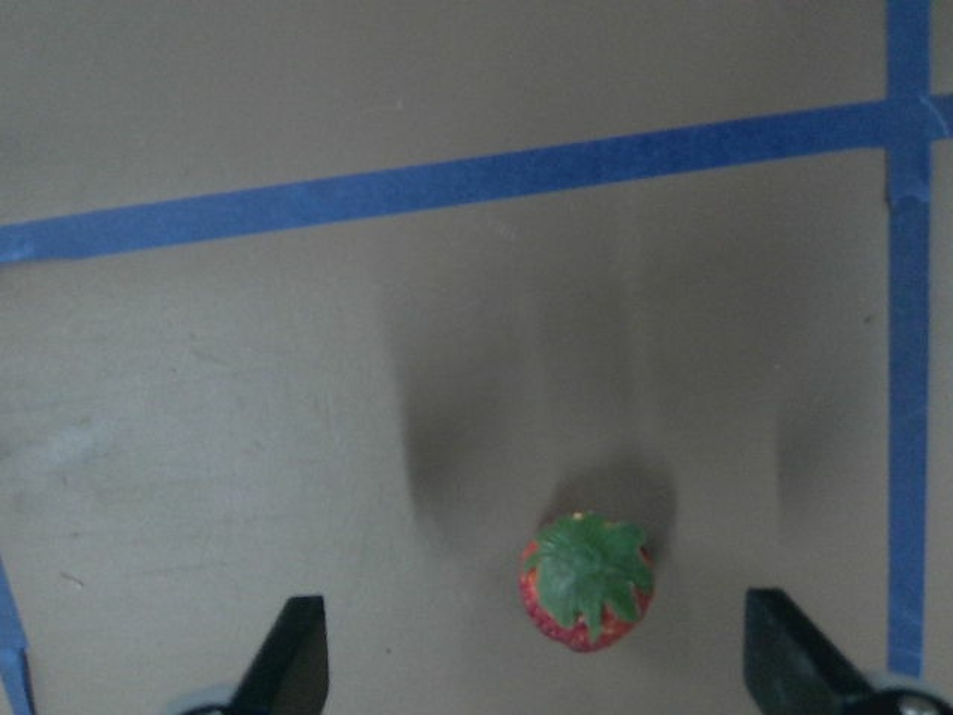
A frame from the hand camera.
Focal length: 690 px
Question: Across, is the small red strawberry bigger than 1 centimeter?
Answer: yes

Question: I'd like the distance from the camera to the small red strawberry. [centimetres]
Answer: 15.6 centimeters

